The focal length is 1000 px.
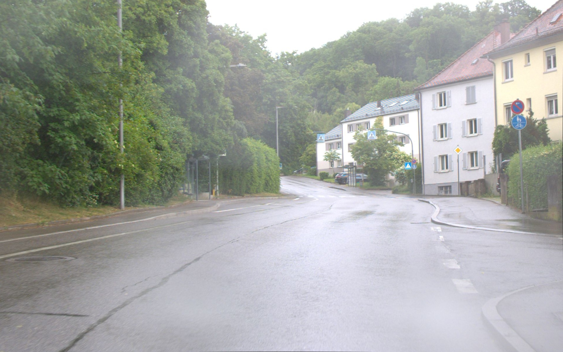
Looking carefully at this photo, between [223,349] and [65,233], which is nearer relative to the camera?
[223,349]

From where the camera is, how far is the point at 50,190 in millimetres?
26744

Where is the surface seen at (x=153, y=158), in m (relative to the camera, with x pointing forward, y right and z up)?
(33.41, -4.19, 0.45)

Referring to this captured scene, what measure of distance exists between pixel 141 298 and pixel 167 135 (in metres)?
22.6

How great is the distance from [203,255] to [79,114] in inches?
486

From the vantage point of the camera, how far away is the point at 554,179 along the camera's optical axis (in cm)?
2563

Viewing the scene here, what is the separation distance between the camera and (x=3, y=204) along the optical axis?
24845 millimetres

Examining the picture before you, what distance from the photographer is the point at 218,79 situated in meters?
42.8

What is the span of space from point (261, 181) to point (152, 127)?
39.0 metres

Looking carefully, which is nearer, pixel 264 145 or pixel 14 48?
pixel 14 48

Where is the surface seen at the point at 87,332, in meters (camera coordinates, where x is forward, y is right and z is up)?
(8.92, -1.70, -1.41)

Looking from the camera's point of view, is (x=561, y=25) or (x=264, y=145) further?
(x=264, y=145)

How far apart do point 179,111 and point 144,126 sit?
9.32 meters

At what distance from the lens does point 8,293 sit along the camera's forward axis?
1139 centimetres

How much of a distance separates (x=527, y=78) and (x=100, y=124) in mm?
40469

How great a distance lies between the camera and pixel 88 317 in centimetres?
978

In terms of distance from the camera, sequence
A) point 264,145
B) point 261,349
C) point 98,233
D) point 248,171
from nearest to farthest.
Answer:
1. point 261,349
2. point 98,233
3. point 248,171
4. point 264,145

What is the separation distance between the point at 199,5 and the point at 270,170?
3592 centimetres

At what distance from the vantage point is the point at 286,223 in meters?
26.2

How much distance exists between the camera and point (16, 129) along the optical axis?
24.2 metres

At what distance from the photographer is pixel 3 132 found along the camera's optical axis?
24176 mm

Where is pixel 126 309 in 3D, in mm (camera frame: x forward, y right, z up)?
(10463, -1594, -1414)

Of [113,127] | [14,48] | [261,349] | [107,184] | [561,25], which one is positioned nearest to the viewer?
[261,349]
